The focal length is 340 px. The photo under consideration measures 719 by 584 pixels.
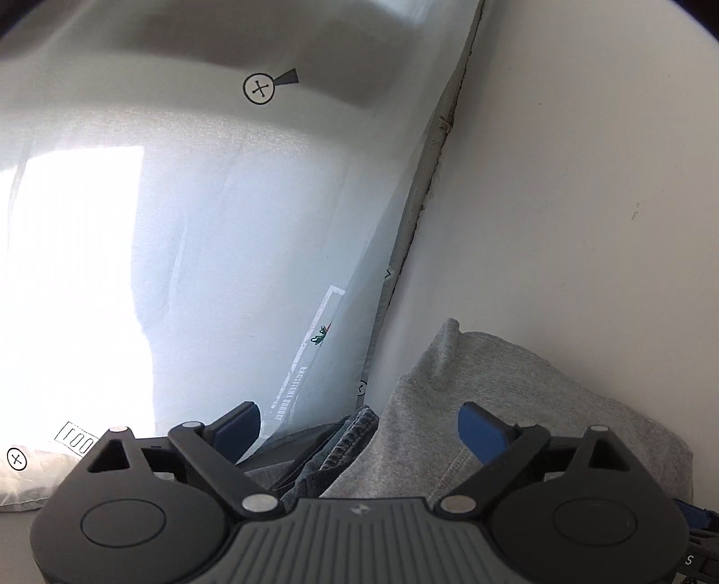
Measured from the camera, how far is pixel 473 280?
0.37 metres

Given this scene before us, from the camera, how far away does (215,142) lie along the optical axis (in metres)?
0.21

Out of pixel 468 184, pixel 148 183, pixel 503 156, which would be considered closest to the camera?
pixel 148 183

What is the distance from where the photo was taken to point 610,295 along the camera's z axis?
24.8cm

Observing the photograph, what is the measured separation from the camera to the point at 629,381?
0.783 ft

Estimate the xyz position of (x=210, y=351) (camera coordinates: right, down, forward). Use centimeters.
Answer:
(-14.8, 2.3, 31.3)

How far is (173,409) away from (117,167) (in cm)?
25.8

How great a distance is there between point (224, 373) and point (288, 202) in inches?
7.35

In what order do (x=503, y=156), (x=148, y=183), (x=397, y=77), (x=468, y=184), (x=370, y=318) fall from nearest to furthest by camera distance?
1. (x=148, y=183)
2. (x=397, y=77)
3. (x=503, y=156)
4. (x=468, y=184)
5. (x=370, y=318)

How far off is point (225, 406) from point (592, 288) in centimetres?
40.9

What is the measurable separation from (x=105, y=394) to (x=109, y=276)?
5.35 inches

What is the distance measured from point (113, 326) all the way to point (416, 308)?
35.3 centimetres

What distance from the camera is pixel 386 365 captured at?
1.550 ft

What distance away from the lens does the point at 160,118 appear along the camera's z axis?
0.573ft

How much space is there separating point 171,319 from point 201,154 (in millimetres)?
148

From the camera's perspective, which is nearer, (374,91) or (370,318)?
(374,91)

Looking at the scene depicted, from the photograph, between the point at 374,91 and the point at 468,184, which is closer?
the point at 374,91

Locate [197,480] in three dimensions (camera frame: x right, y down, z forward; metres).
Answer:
(-0.040, 0.038, 0.071)

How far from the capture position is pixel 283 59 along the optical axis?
201mm

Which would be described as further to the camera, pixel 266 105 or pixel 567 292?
pixel 567 292

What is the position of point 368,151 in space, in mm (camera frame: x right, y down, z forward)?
(10, -174, 299)

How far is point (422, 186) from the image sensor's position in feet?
1.22

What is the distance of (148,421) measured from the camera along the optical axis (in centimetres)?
31.8
